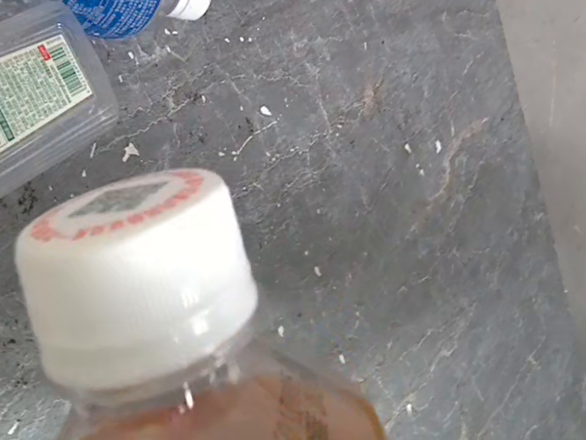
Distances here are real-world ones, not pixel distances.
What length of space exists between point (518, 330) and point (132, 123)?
1.415 ft

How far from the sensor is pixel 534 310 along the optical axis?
629 millimetres

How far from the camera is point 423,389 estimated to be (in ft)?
1.569

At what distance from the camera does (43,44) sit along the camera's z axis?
0.703ft

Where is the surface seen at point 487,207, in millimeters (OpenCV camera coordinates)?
(170, -14, 589)

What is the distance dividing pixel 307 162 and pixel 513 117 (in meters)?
0.331

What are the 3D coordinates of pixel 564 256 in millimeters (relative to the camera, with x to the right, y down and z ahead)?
(293, 33, 741)

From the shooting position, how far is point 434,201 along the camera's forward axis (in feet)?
1.721

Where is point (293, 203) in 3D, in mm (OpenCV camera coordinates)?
(-4, -12, 397)

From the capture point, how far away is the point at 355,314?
16.97 inches

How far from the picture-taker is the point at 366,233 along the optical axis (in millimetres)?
451

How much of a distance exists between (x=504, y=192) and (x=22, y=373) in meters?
0.494

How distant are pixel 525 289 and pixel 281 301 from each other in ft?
1.085

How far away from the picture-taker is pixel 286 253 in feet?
1.274

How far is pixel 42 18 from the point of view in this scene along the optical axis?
8.52 inches

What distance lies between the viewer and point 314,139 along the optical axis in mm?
422
